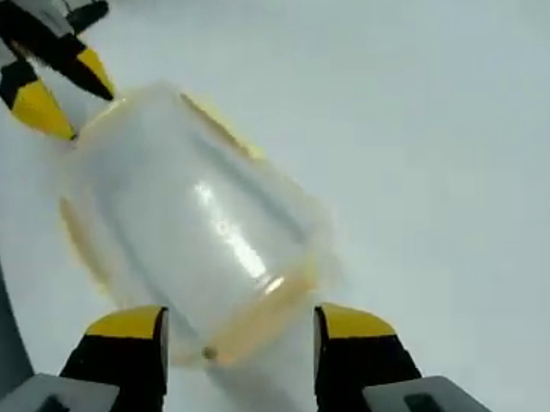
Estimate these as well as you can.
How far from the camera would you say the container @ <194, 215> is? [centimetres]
24.1
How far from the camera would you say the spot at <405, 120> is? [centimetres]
24.8
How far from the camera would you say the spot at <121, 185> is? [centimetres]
26.4
